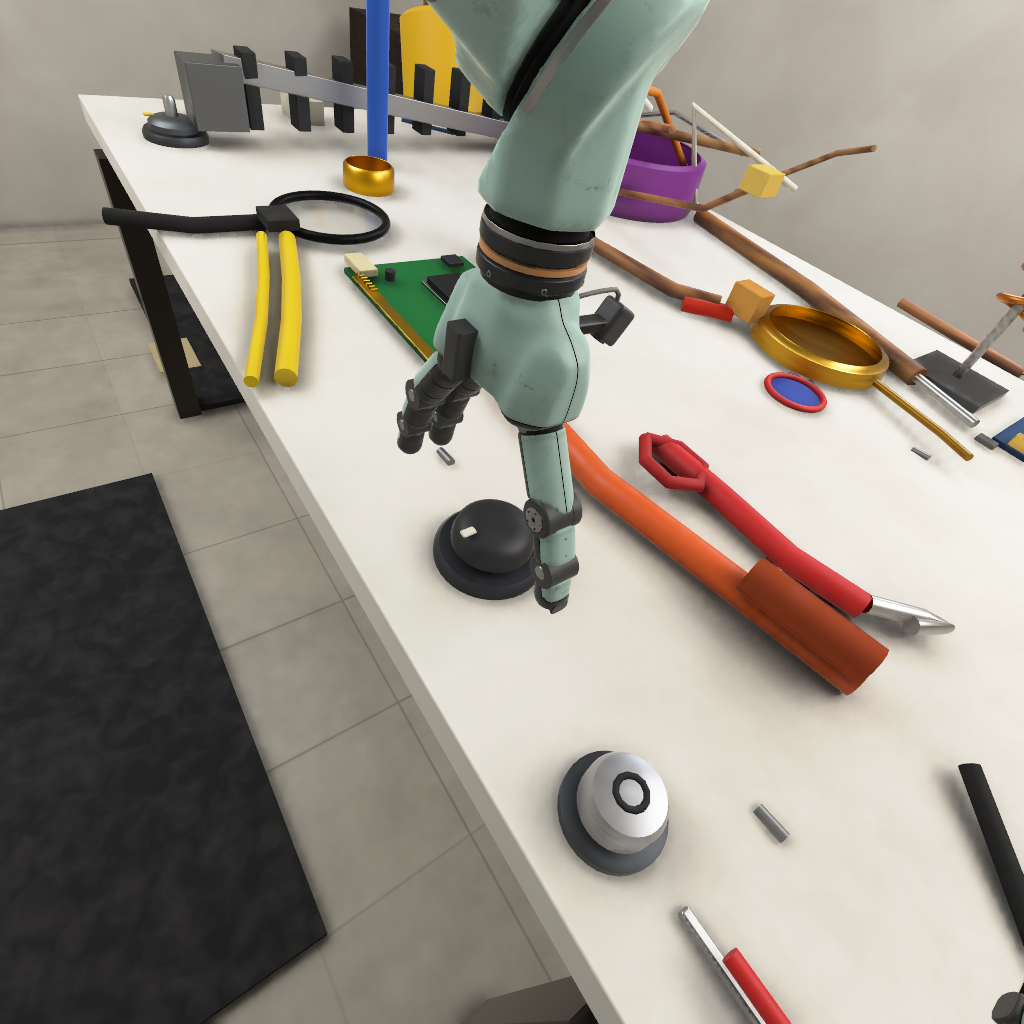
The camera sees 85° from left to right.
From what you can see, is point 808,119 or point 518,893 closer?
point 518,893

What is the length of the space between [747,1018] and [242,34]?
125.60 inches

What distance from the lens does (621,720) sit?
1.471 ft

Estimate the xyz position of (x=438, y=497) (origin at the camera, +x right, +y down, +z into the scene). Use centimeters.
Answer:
(-7.7, -1.5, 58.0)

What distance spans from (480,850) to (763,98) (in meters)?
2.341

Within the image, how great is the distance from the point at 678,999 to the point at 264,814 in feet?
2.988

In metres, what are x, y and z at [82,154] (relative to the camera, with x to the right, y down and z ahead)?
(-1.719, -1.431, 2.211)

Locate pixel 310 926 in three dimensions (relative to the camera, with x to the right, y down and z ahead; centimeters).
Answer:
(-33.3, 68.6, 91.4)

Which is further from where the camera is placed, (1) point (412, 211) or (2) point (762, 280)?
(2) point (762, 280)

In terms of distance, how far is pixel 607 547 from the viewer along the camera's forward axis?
575mm

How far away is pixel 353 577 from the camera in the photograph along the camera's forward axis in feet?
1.708

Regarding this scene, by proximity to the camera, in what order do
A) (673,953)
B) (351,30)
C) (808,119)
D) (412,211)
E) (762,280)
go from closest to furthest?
1. (673,953)
2. (412,211)
3. (762,280)
4. (808,119)
5. (351,30)

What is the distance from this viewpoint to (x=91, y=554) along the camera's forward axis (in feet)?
4.265

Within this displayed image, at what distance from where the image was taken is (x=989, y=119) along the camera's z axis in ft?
4.665

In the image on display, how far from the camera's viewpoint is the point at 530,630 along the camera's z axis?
490mm

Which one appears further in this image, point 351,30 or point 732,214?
point 351,30

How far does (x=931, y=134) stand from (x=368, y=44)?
1.508 m

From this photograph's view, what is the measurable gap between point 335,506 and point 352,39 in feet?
8.731

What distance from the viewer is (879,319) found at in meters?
1.156

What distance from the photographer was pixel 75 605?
121.0 cm

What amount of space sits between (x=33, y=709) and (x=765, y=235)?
8.035 feet

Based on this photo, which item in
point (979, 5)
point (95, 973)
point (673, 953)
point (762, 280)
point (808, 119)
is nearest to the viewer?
point (673, 953)

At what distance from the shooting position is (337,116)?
1253 millimetres
